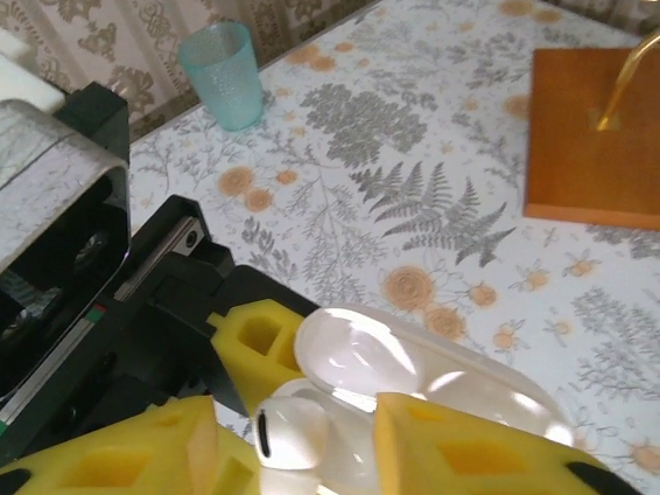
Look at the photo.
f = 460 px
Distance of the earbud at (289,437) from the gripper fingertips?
5mm
